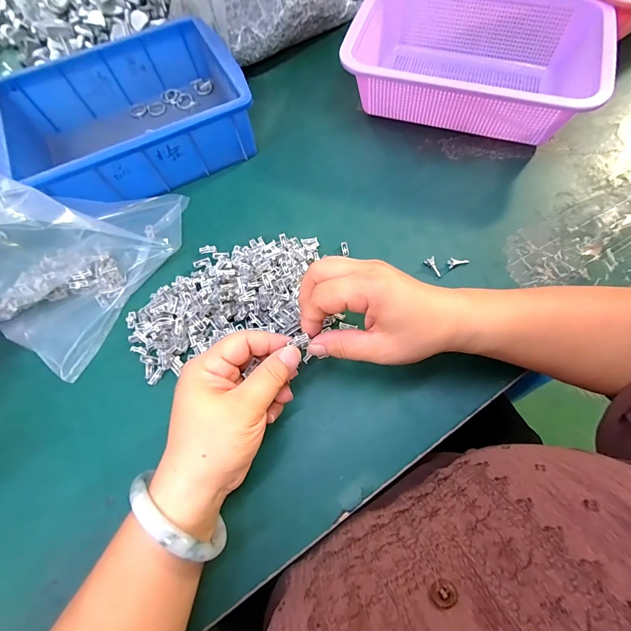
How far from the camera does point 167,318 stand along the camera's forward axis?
0.31 meters

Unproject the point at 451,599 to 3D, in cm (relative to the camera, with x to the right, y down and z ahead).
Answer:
(7.0, 14.5, 17.4)

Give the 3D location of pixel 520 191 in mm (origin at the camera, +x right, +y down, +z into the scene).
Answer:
(221, -134, 345)

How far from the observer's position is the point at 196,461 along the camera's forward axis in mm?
197

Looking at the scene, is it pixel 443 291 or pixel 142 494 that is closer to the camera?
pixel 142 494

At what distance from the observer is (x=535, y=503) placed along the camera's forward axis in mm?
190

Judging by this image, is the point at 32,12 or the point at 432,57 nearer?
the point at 432,57

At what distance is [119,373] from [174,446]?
13.7 cm

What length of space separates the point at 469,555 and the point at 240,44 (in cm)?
55.1

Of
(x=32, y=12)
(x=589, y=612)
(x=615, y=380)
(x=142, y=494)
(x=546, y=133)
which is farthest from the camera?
(x=32, y=12)

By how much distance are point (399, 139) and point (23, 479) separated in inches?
18.86

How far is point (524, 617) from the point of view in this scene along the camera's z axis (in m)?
0.15

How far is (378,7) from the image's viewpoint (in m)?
0.38

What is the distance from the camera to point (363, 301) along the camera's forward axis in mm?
214

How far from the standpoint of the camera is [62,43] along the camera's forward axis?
1.492ft

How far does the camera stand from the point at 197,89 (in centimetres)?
43.3

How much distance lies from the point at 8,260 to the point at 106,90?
234mm

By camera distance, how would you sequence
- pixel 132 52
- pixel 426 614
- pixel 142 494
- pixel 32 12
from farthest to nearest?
pixel 32 12 > pixel 132 52 > pixel 142 494 > pixel 426 614

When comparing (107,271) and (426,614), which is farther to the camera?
(107,271)

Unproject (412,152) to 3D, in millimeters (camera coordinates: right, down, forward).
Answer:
(112, -188, 373)

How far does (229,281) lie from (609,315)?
29.6 centimetres

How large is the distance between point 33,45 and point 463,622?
0.75 metres

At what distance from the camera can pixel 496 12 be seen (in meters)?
0.38
